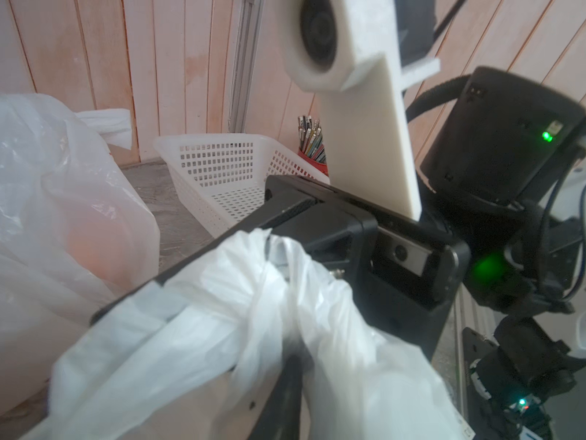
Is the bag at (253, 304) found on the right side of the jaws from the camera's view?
No.
